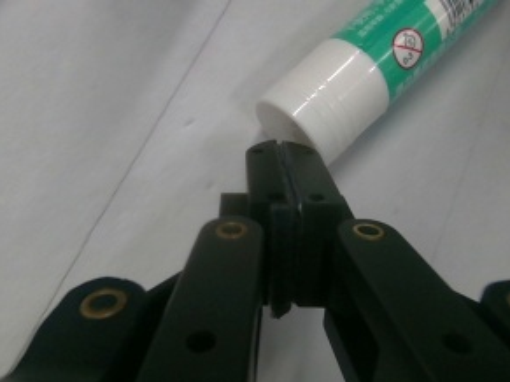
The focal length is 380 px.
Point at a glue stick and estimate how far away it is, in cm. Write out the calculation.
Location: (339, 90)
Opposite edges: (344, 29), (402, 89)
Apparent span = √((402 - 344)² + (89 - 29)²) = 83 px
True span ≈ 2.4 cm
Distance from the camera = focal length · true span / apparent span = 380 · 2.4 / 83 = 11.0 cm
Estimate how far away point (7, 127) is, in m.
0.108
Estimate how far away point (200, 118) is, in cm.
11.5
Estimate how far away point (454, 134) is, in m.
0.125
